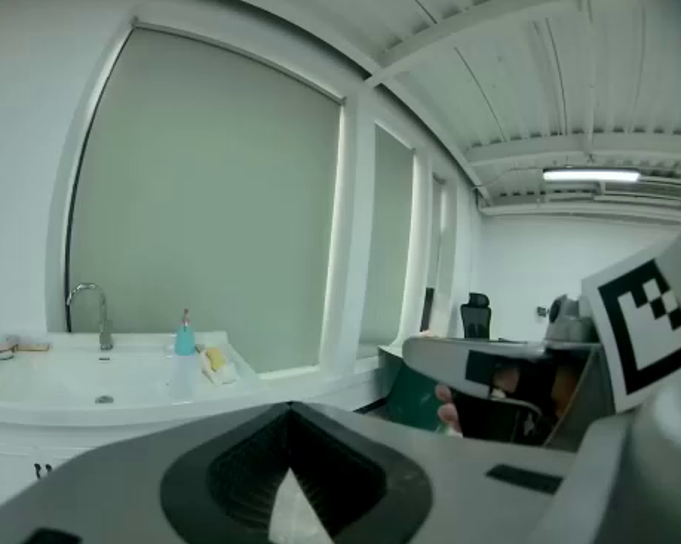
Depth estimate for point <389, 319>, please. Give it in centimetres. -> approximately 205.6 cm
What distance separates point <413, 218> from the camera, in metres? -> approximately 2.206 m
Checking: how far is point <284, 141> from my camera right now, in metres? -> approximately 1.271 m
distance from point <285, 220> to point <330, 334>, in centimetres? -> approximately 82.2 cm
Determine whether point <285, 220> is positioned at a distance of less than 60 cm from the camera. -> nope
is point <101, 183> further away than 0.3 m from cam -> yep
